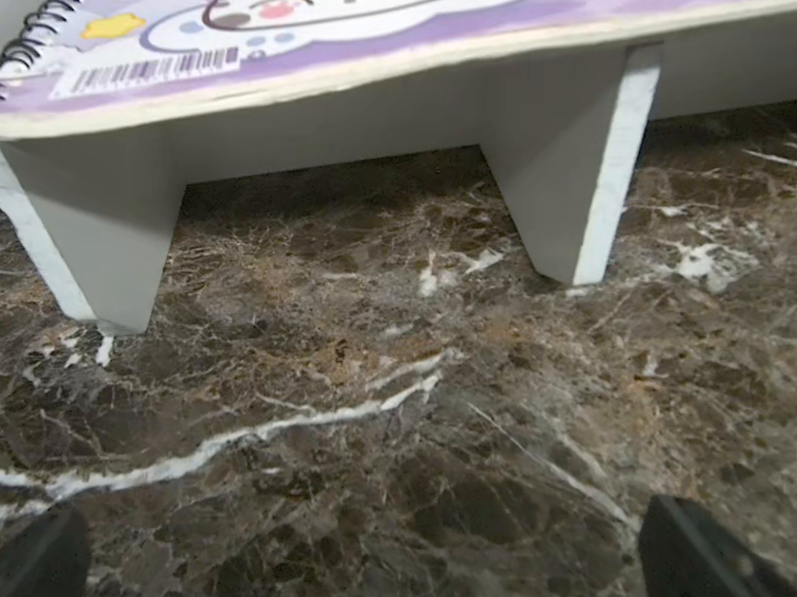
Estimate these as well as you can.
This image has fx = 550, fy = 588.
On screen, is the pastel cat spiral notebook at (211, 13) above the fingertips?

Yes.

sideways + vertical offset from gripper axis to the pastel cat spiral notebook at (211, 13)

It's 4.1 cm left and 6.7 cm up.

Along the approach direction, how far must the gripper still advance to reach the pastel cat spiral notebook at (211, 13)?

11.2 cm more.

